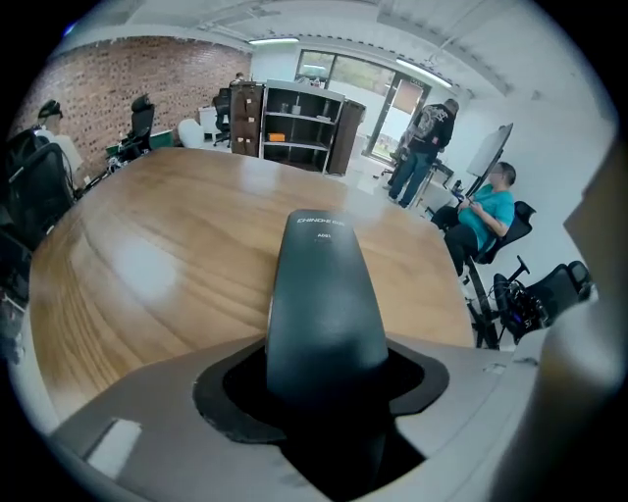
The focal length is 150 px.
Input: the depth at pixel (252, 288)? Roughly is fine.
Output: Maybe 12 centimetres.
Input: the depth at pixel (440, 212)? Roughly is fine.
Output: Maybe 129 centimetres.
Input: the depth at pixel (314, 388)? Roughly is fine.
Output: Maybe 8 centimetres.
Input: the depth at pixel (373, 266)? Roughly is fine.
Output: Maybe 16 centimetres.
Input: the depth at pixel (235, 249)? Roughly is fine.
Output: Maybe 14 centimetres.
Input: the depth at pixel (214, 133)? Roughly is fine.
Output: Maybe 221 centimetres.
